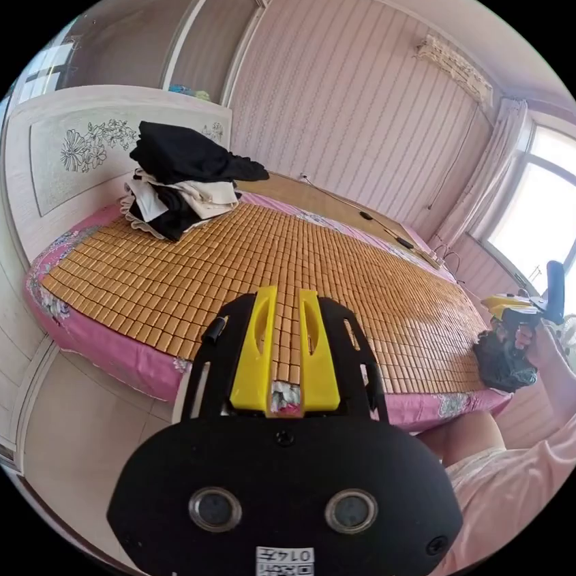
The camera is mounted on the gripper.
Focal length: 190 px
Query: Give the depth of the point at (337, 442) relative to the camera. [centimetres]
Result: 4.4 cm.
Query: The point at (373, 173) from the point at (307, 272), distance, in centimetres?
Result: 166.4 cm.
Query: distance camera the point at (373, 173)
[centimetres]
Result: 159.6 cm.
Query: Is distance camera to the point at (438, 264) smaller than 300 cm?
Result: Yes.
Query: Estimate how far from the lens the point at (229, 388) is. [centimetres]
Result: 6.5 cm.
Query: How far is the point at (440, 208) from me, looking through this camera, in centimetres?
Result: 166.3 cm.
